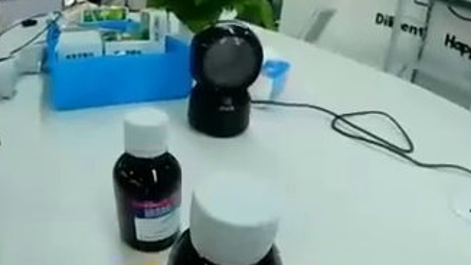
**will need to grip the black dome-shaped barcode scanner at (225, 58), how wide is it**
About 0.073m

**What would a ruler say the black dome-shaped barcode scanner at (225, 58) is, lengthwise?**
About 0.140m

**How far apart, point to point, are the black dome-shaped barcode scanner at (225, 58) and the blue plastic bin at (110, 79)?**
About 0.181m

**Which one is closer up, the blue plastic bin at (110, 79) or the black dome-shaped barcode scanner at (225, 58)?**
The black dome-shaped barcode scanner

